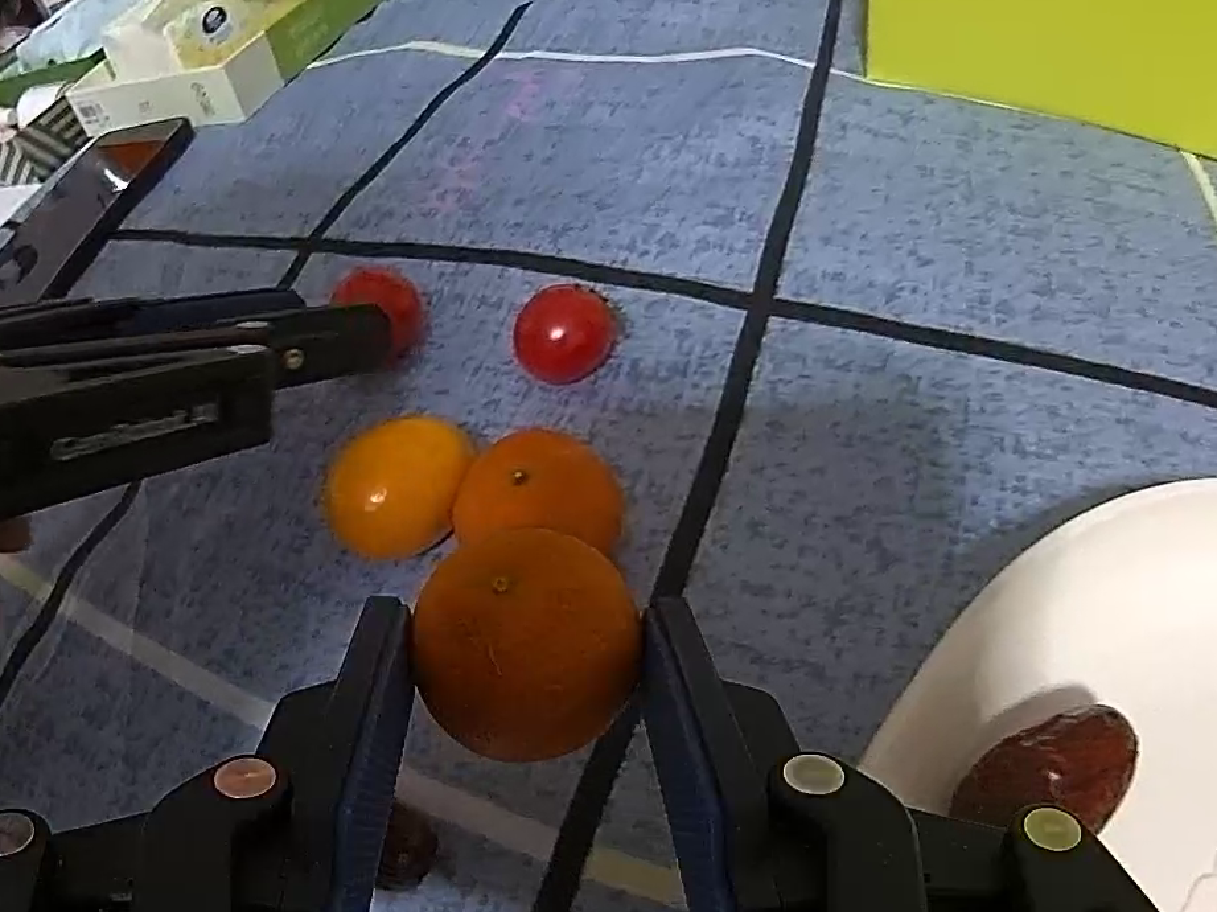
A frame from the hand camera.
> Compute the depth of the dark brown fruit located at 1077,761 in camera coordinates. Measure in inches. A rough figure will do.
Close to 4 inches.
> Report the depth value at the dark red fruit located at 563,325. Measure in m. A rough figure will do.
That's 0.21 metres.
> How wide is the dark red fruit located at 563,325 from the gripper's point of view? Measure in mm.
27 millimetres or so.
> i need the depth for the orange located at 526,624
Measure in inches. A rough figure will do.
About 4 inches.
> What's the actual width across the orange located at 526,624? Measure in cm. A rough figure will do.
Probably around 3 centimetres.
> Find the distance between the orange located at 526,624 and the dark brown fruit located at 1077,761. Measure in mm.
roughly 101 millimetres
